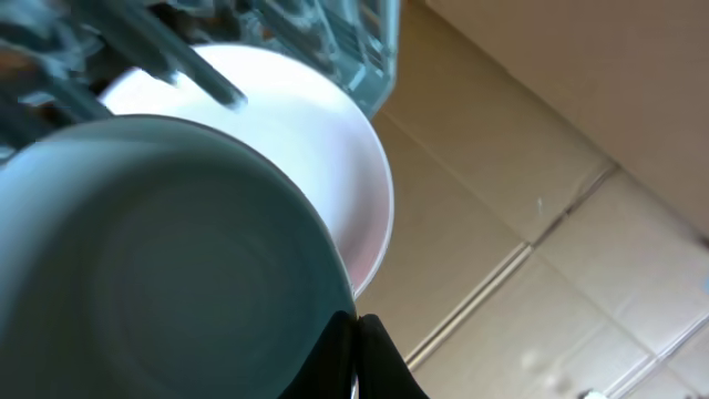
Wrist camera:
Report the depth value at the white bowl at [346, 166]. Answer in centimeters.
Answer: 23.2 cm
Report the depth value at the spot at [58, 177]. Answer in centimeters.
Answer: 10.6 cm
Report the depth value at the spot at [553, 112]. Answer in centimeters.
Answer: 62.5 cm
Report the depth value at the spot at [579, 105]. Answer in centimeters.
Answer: 50.9 cm
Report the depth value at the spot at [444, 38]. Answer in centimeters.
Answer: 64.1 cm
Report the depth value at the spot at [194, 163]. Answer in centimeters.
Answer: 11.6 cm
